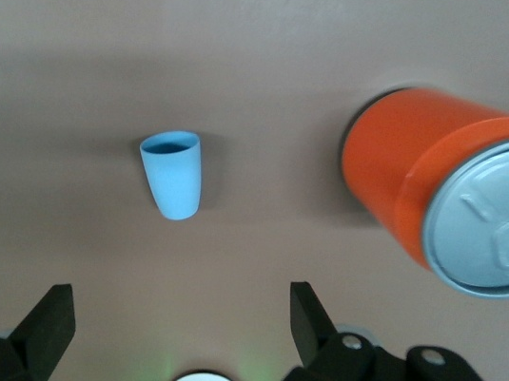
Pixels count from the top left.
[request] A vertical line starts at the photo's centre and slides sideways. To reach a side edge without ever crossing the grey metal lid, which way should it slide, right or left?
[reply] left
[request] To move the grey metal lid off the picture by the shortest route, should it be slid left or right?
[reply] right
